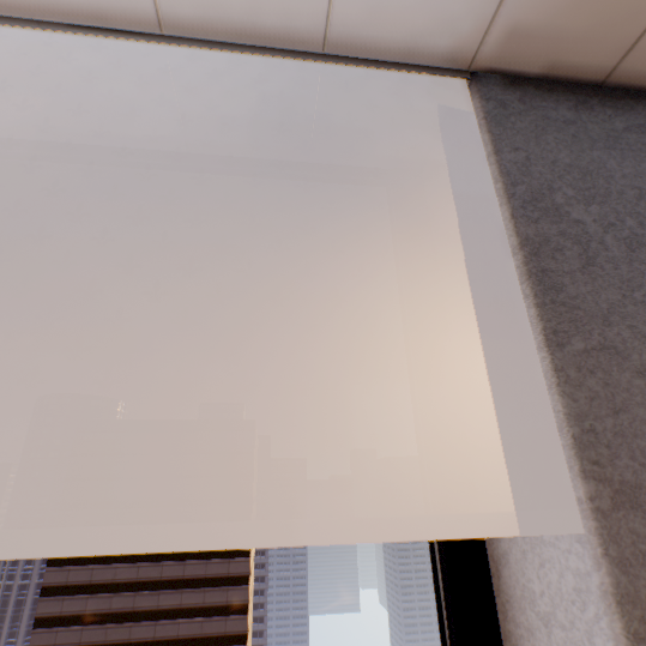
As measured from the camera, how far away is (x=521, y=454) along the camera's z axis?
99 cm

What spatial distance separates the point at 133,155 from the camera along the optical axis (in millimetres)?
1593

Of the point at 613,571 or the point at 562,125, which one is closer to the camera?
the point at 613,571

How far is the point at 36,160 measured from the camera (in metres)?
1.60

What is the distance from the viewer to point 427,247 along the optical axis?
5.12 ft

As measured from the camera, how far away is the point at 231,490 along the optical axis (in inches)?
2032

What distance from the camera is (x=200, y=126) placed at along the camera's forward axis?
1.49m

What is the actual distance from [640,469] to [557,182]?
81 cm

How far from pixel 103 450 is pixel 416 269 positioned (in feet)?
200

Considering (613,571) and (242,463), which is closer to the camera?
(613,571)

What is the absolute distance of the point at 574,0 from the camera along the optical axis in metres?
1.16

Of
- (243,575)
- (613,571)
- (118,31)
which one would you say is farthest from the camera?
(243,575)

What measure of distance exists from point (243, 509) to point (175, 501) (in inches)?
357

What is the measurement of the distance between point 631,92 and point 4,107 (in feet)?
7.45

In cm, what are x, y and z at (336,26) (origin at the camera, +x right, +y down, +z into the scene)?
(4, -91, 120)

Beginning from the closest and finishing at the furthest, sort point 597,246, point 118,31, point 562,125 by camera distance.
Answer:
point 597,246 → point 118,31 → point 562,125

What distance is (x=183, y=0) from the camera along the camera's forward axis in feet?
3.67

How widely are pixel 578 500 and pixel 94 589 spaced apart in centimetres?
6132

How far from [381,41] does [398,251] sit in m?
0.71

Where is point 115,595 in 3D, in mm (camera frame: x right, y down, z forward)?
(-24960, 32796, 45279)

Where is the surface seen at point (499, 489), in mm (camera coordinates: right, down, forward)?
(498, 473, 1082)

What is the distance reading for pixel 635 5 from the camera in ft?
3.85

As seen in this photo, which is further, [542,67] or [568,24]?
[542,67]
